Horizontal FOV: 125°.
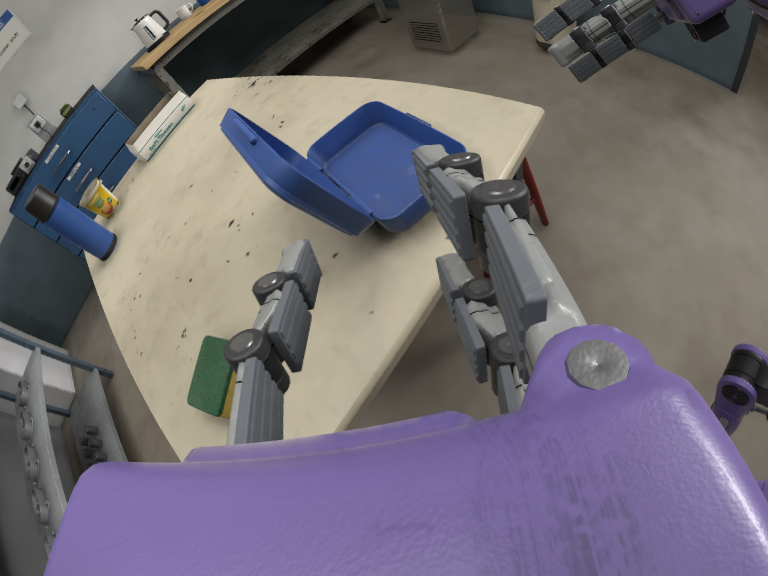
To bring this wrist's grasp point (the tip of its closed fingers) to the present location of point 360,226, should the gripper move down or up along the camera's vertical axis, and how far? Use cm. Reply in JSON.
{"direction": "up", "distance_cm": 5.0}

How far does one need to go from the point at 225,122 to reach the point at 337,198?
18.4cm

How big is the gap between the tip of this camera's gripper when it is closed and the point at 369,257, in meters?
0.268

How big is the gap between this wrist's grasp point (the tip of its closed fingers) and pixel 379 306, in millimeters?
238

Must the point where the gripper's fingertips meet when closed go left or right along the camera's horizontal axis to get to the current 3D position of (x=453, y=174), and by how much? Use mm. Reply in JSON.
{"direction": "right", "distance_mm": 25}

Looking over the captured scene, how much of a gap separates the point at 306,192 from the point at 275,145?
0.217 metres

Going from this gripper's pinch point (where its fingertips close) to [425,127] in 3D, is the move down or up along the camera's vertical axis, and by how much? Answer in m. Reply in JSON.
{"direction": "up", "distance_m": 0.196}

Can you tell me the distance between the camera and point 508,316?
0.062 m

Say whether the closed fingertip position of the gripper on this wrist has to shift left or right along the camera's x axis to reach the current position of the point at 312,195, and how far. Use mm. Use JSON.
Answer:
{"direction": "left", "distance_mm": 55}

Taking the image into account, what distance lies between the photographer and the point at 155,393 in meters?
0.452

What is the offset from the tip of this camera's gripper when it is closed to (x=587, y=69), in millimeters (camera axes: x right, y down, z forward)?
(205, -204, 113)

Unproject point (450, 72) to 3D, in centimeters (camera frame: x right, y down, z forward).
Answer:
(36.5, -118.3, 166.2)

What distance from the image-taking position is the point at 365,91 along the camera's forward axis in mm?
567

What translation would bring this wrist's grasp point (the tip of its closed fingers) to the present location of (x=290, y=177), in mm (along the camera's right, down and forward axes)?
(-70, -77, 118)

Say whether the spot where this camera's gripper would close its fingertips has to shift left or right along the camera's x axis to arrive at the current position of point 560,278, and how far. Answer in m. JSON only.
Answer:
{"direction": "right", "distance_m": 0.036}

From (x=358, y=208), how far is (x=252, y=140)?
14.3 cm

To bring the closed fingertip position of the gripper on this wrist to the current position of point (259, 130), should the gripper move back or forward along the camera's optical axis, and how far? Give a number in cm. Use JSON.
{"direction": "forward", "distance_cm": 26.5}

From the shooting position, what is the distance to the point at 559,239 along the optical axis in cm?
109.8

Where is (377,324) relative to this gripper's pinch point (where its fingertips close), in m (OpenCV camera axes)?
(-0.002, 0.050, 0.228)

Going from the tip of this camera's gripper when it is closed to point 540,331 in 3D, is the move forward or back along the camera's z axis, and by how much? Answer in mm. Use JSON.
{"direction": "back", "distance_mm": 98}
